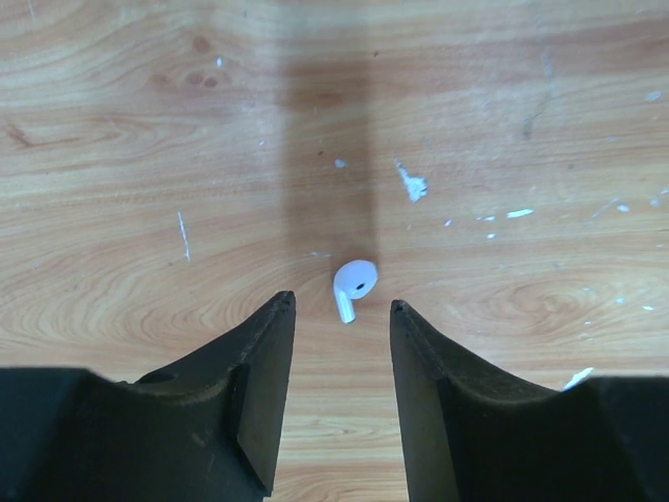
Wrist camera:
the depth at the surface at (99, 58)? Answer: approx. 5.2 inches
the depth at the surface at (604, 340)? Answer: approx. 7.3 inches
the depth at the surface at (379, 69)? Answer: approx. 5.1 inches
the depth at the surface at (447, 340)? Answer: approx. 4.0 inches
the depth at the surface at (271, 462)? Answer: approx. 4.4 inches
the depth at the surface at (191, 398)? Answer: approx. 2.1 inches
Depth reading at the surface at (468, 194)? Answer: approx. 6.0 inches
